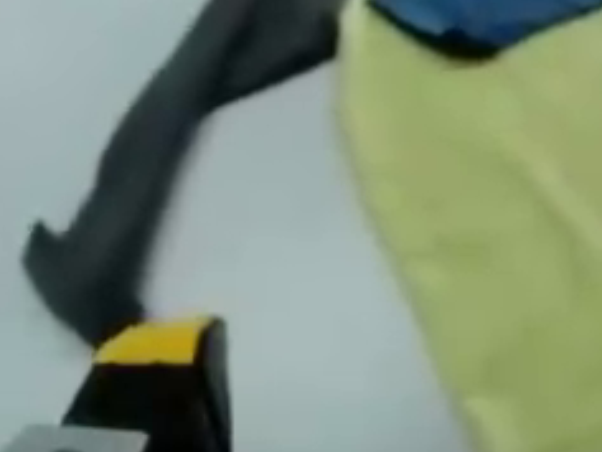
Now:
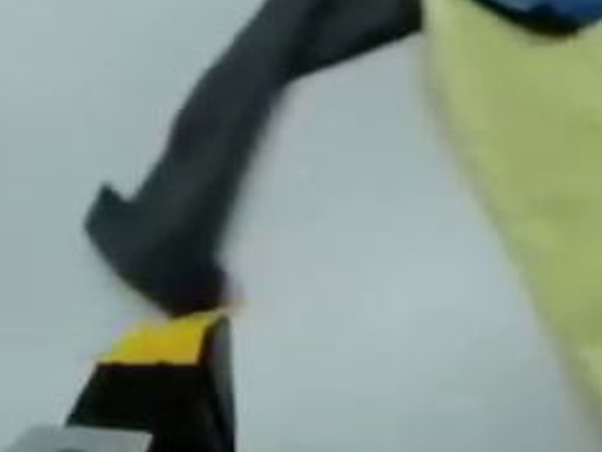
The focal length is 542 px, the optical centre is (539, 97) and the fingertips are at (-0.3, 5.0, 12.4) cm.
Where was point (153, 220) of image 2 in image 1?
[83, 256]
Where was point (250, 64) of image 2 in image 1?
[166, 100]
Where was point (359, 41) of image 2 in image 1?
[282, 67]
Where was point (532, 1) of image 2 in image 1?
[445, 24]
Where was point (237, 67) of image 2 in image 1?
[156, 102]
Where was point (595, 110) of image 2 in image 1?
[506, 139]
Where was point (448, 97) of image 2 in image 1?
[352, 129]
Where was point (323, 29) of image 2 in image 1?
[240, 59]
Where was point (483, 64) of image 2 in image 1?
[392, 93]
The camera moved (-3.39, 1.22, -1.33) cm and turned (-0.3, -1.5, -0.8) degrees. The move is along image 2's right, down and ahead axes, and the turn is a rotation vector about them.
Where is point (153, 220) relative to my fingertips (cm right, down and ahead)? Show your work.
Same point in image 1: (83, 256)
Lens distortion: too large to triangulate
Depth by eye ≈ 19.3 cm
Right of the camera ≈ -17.3 cm
Down from the camera ≈ 5.5 cm
From the fingertips = (right, down, depth) − fingertips = (-17.3, 5.5, 19.3) − (-0.3, 5.0, 12.4) = (-17.0, 0.5, 6.9) cm
Would closing now pinch that exact spot? no
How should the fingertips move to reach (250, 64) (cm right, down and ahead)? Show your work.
Same point in image 1: (166, 100)
Lens distortion: too large to triangulate
Depth by eye ≈ 25.1 cm
Right of the camera ≈ -14.9 cm
Down from the camera ≈ -1.7 cm
From the fingertips = (right, down, depth) − fingertips = (-14.9, -1.7, 25.1) − (-0.3, 5.0, 12.4) = (-14.6, -6.7, 12.7) cm
Would closing now pinch that exact spot? no
